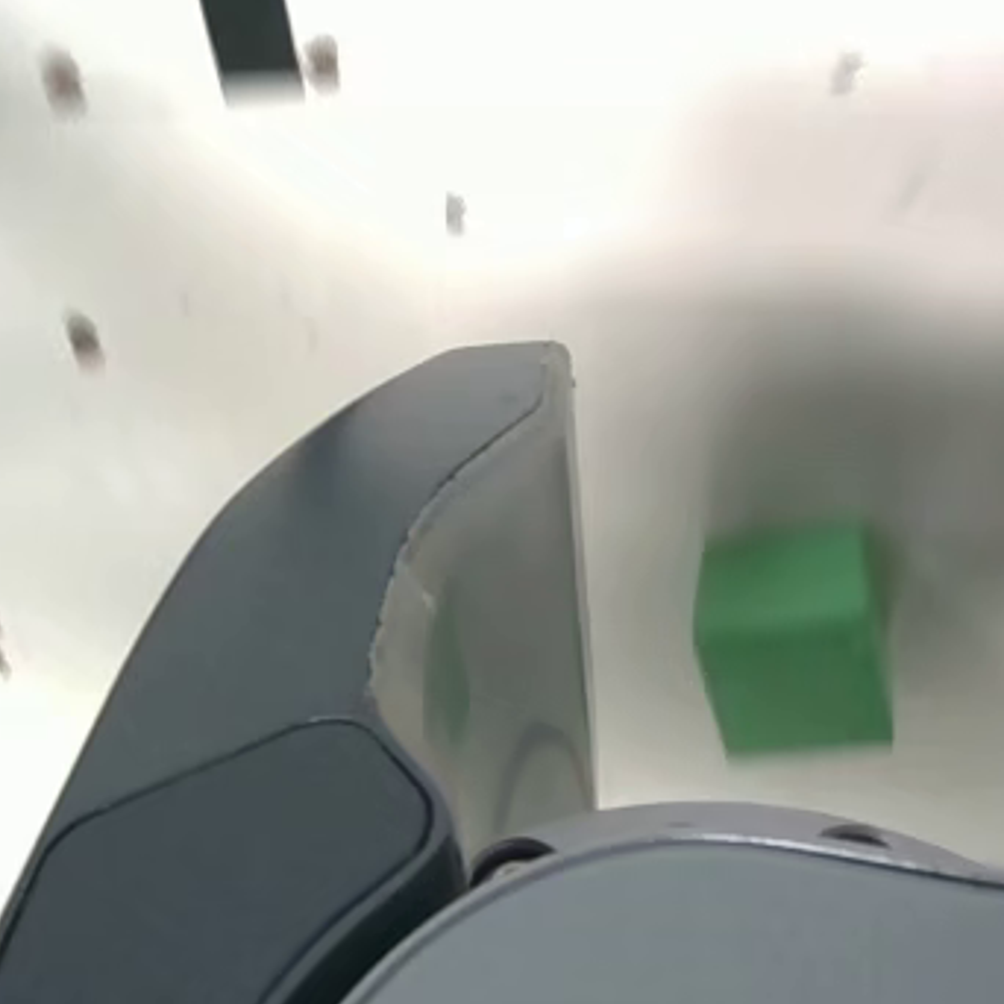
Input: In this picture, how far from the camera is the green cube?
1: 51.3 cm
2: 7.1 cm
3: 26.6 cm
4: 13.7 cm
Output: 3
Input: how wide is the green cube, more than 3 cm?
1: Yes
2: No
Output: 1
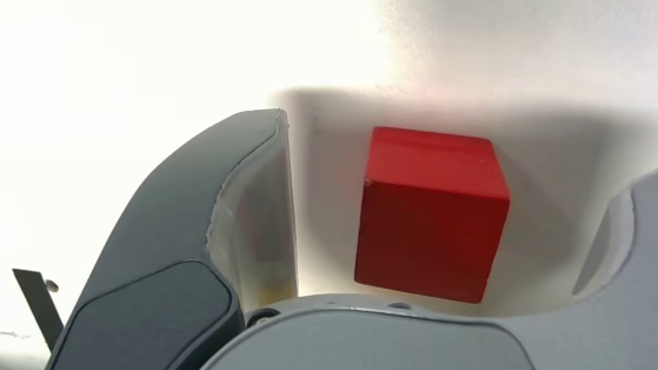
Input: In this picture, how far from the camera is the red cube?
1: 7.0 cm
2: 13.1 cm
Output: 2
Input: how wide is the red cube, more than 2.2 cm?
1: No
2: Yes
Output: 2
